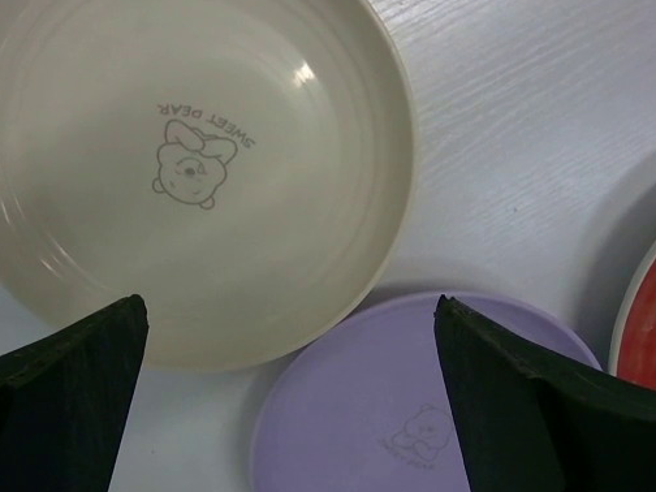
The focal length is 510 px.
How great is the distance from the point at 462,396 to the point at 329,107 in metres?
0.151

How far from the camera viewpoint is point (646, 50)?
0.244 metres

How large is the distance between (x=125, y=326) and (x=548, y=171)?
0.214m

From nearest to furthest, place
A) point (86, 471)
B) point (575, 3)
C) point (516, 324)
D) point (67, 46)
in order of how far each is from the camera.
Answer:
point (86, 471), point (67, 46), point (575, 3), point (516, 324)

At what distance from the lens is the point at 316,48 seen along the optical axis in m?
0.225

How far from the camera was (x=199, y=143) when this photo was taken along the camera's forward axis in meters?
0.232

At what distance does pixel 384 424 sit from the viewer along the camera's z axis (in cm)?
29.1

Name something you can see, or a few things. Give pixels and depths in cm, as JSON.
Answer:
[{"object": "cream plate", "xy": [177, 129], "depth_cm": 22.9}]

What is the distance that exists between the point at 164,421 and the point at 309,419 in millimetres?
80

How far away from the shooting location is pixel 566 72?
24.3cm

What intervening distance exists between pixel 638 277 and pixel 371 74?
0.540 ft

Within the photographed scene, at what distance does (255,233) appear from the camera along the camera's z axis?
0.248 meters

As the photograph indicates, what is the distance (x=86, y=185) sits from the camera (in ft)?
0.760

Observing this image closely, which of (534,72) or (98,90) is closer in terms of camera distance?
(98,90)

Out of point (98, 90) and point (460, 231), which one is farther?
point (460, 231)

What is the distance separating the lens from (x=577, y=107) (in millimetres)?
249

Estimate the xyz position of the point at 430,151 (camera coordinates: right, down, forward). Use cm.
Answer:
(4.9, -4.6, 24.8)

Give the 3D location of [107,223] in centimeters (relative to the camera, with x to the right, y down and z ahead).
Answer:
(-10.5, -1.1, 23.8)
